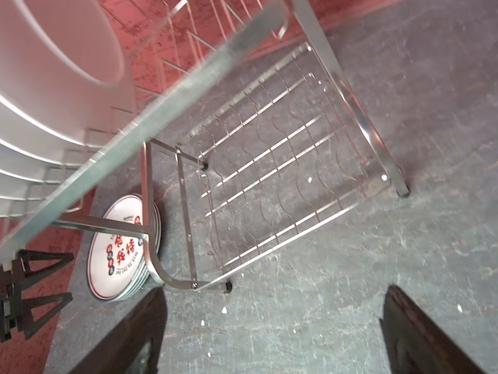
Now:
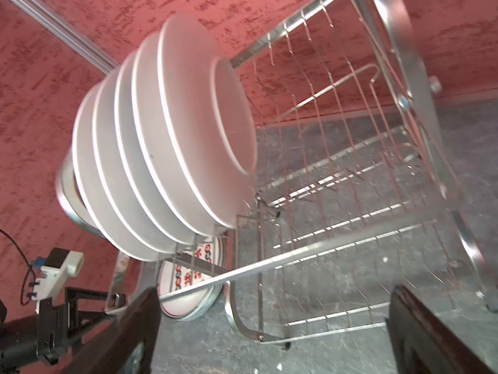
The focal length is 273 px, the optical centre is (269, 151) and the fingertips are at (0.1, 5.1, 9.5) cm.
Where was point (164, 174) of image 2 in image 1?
out of view
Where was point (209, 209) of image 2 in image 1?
[32, 119]
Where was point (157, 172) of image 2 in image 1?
out of view
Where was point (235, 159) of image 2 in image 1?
[69, 60]
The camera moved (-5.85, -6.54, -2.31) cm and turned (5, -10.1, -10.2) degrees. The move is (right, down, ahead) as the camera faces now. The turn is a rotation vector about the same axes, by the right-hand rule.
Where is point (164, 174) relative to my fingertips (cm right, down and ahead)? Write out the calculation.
Same point in image 1: out of view, so can't triangulate
Estimated depth ≈ 18.5 cm
Right of the camera ≈ -7.1 cm
Down from the camera ≈ 1.4 cm
From the fingertips = (right, down, depth) - fingertips = (-7.1, 1.4, 18.5) - (0.1, 5.1, 9.5) = (-7.2, -3.7, 9.0) cm
Is that point where the fingertips would close? no
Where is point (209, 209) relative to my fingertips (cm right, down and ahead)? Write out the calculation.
Same point in image 1: (32, 119)
Lens distortion: small
With the camera's turn undone = (32, 119) rotated by (-5, 10.1, 10.2) degrees = (114, 113)
Disparity in y = 113 - 209 = -96 px
Pixels from centre = 113 - 151 = -38 px
Depth = (focal length * move down - pixels from centre * move ahead) / disparity = (273 * (-6.54) - (-38) * (-2.31)) / (-96) = (-1785.42 - 87.78) / (-96) = -1873.2 / (-96) = 19.5 cm
Right of the camera ≈ -4.3 cm
Down from the camera ≈ 3.9 cm
From the fingertips = (right, down, depth) - fingertips = (-4.3, 3.9, 19.5) - (0.1, 5.1, 9.5) = (-4.4, -1.2, 10.0) cm
Is that point where the fingertips would close? no
